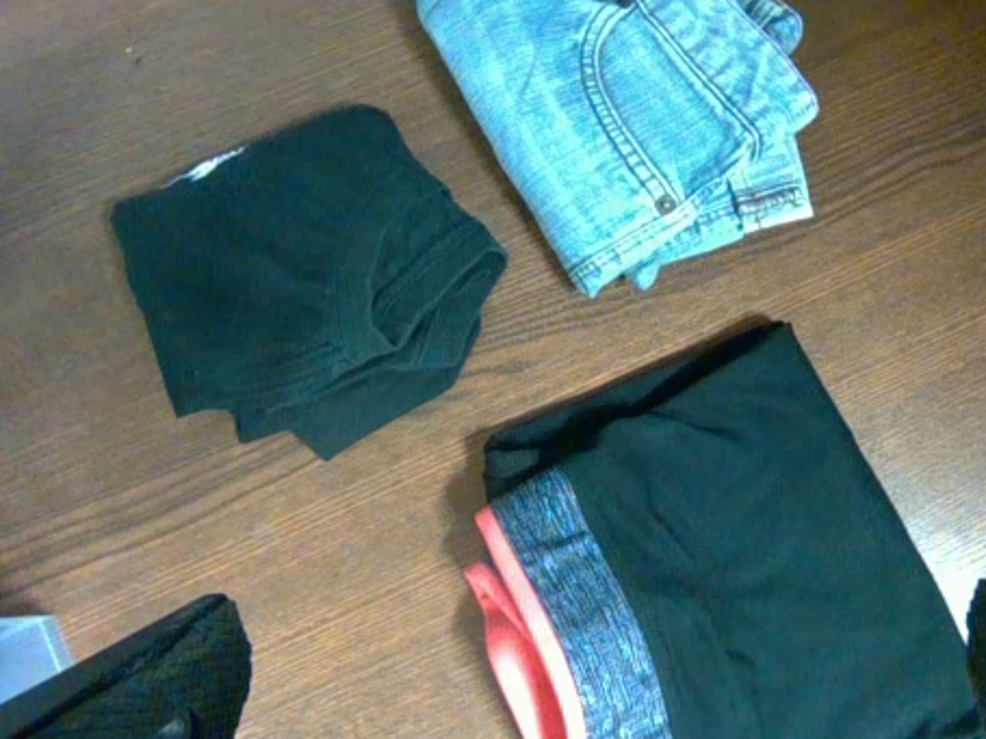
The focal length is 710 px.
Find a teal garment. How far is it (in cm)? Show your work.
Position in the image: (313, 261)
Opposite edges: (160, 362), (466, 213)
Size in the image = sqrt((466 - 160)**2 + (362 - 213)**2) = 340 px
True size ~ 16.3 cm
Depth = focal length * true size / size in the image = 710 * 16.3 / 340 = 34.0 cm
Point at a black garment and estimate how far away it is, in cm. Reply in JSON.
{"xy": [742, 519], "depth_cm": 33.7}
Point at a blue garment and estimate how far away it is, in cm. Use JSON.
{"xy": [640, 96], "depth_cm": 35.1}
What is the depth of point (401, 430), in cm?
35.8
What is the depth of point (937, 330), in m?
0.378
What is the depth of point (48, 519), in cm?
34.4
